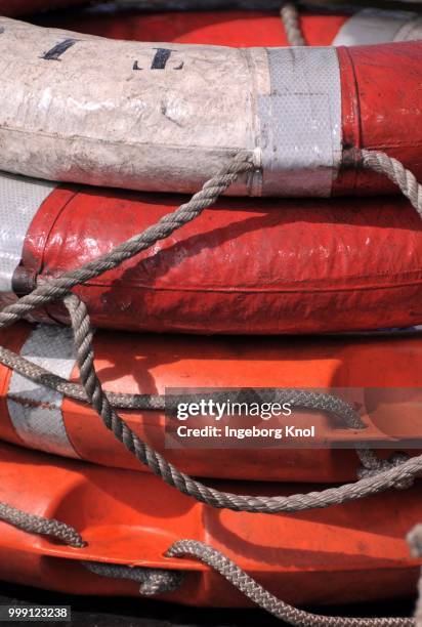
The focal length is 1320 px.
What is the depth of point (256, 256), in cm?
90.3
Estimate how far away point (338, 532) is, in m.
0.960
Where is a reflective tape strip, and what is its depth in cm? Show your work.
Pixel: (301, 122)
Edges: (295, 195), (304, 47)
Size in pixels = sqrt((304 - 295)**2 + (195 - 47)**2) = 148 px
True size ~ 10.0 cm
Depth = focal length * true size / size in pixels = 1320 * 10.0 / 148 = 89.2 cm
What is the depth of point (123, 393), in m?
0.930
